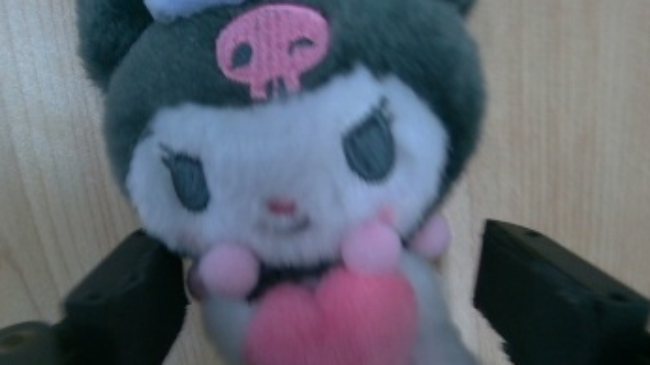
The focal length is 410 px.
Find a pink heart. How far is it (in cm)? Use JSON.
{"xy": [331, 335], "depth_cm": 6.0}
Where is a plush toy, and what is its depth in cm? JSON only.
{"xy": [294, 102], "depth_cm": 5.8}
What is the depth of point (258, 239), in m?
0.06
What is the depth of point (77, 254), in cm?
11.5
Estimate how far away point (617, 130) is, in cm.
11.7
